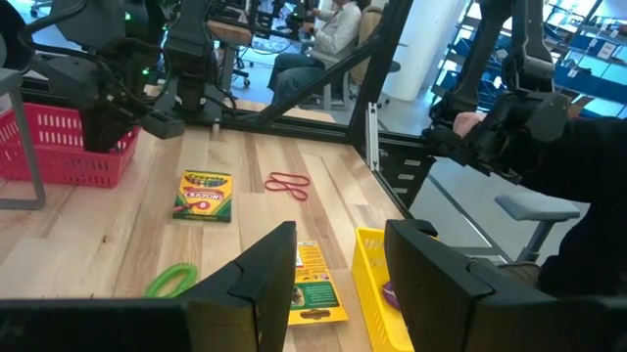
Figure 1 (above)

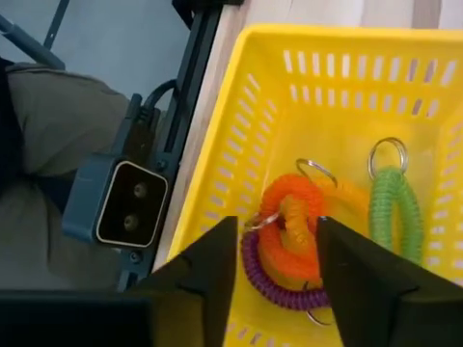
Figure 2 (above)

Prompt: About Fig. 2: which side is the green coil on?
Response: Right

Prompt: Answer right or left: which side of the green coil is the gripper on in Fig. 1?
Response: Right

